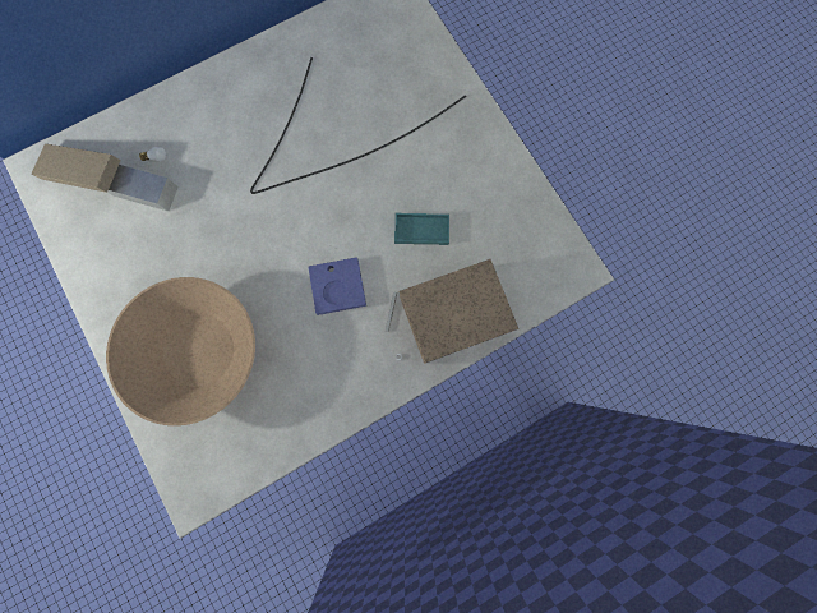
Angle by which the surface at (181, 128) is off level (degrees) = 0
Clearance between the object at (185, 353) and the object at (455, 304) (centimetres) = 22.5
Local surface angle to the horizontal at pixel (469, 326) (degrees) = 0
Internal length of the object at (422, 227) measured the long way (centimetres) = 8.5
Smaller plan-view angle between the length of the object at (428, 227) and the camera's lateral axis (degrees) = 1
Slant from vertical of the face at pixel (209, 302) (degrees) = 43
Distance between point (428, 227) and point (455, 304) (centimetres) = 15.3
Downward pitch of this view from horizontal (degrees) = 81
